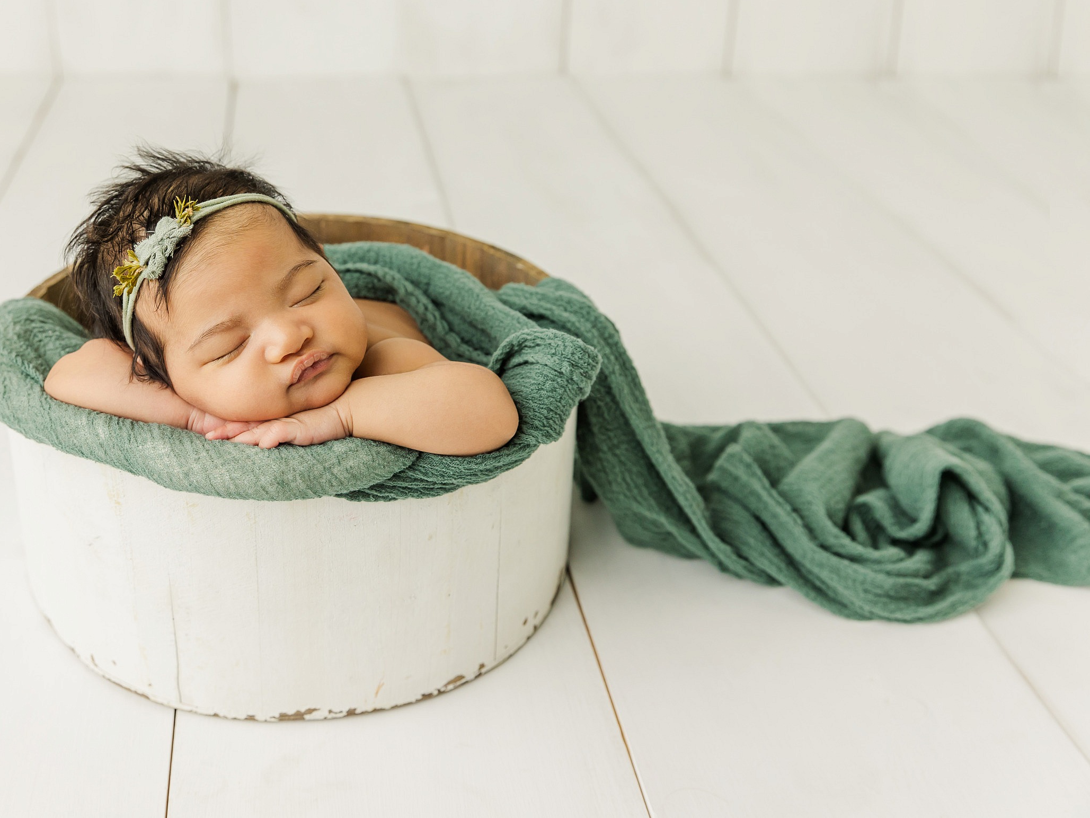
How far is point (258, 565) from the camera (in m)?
0.82
